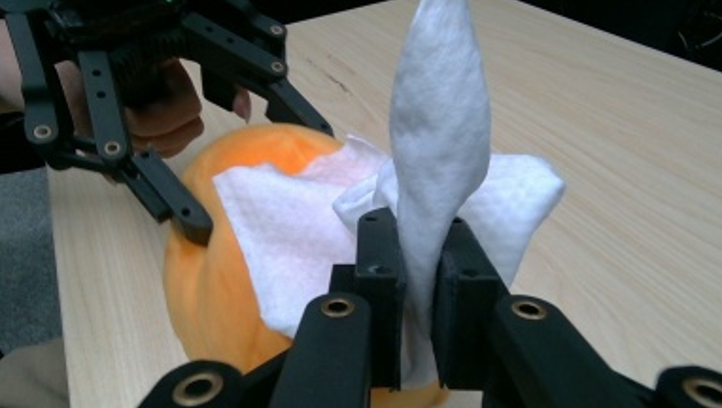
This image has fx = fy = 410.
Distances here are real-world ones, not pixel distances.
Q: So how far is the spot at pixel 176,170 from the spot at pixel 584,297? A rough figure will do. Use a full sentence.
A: The spot at pixel 176,170 and the spot at pixel 584,297 sit about 30 centimeters from each other.
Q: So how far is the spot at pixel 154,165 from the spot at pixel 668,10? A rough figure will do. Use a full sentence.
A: The spot at pixel 154,165 and the spot at pixel 668,10 sit about 170 centimeters from each other.
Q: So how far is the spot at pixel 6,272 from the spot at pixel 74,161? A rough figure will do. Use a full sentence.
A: The spot at pixel 6,272 and the spot at pixel 74,161 sit about 133 centimeters from each other.
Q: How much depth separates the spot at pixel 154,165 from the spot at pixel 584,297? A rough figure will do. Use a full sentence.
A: The additional distance from the camera to the spot at pixel 584,297, beyond the spot at pixel 154,165, is 8 centimeters.
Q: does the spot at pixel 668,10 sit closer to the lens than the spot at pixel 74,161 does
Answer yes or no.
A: no
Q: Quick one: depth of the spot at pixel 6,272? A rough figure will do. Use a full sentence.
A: The distance between the lens and the spot at pixel 6,272 is 114 centimeters.
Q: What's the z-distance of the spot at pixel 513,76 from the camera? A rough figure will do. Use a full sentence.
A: The z-distance from the camera to the spot at pixel 513,76 is 42 centimeters.
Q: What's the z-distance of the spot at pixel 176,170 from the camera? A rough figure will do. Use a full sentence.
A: The spot at pixel 176,170 is at a depth of 33 centimeters.
